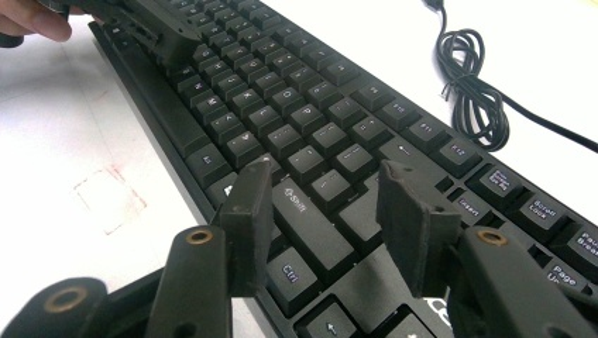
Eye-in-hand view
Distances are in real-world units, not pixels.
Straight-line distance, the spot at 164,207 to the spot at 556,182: 21 centimetres.
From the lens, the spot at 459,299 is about 7 centimetres away.
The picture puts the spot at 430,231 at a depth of 7 centimetres.
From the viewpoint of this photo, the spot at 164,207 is 16 centimetres away.
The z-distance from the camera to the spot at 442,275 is 7 centimetres.
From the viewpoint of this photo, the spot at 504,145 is 16 centimetres away.
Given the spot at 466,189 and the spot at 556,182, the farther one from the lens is the spot at 556,182.
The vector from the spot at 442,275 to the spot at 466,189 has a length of 8 centimetres.
